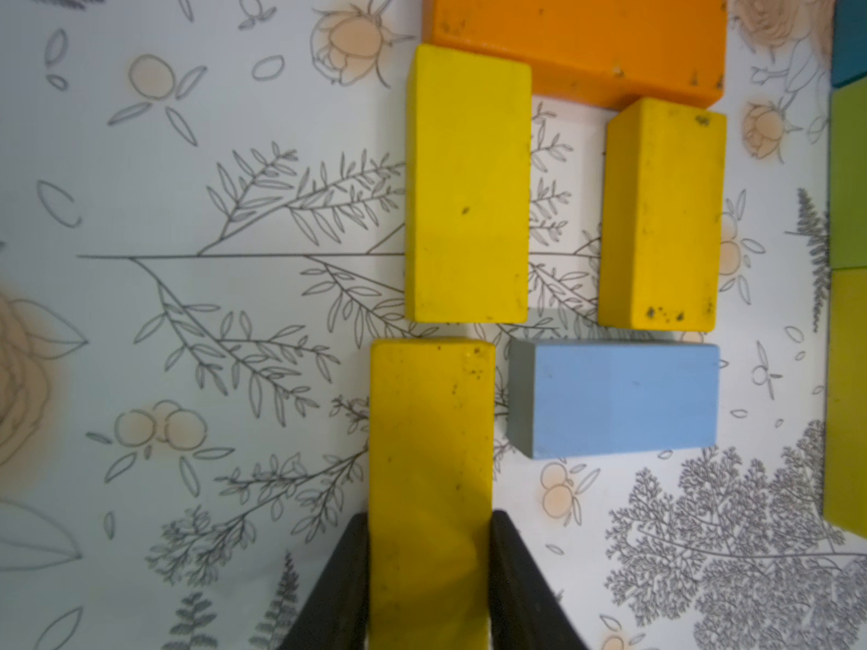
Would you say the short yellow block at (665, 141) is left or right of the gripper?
Right

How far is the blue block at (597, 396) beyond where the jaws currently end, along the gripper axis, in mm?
Around 17 mm

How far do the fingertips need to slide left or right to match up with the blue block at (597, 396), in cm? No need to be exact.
Right: 5 cm

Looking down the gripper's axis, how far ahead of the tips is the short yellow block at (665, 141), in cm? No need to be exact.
Around 5 cm

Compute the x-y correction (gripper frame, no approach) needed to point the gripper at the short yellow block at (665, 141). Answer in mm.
Right: 66 mm, then up: 84 mm

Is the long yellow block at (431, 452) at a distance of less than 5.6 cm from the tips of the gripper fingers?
Yep

